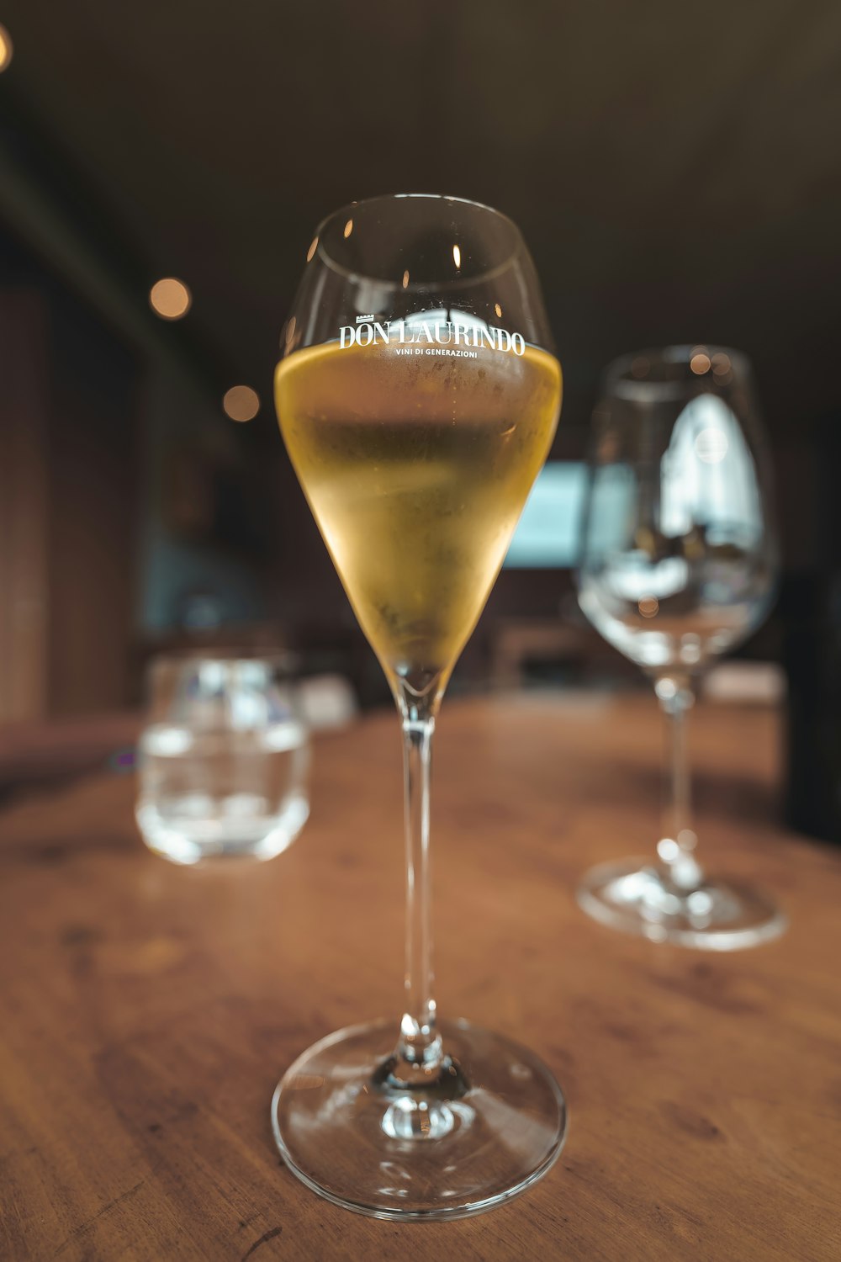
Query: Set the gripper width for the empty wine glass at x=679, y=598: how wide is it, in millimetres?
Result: 71 millimeters
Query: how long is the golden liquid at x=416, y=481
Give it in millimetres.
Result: 79 millimeters
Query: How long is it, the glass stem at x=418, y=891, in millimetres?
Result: 92 millimeters
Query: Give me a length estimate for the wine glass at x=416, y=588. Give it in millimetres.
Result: 241 millimeters
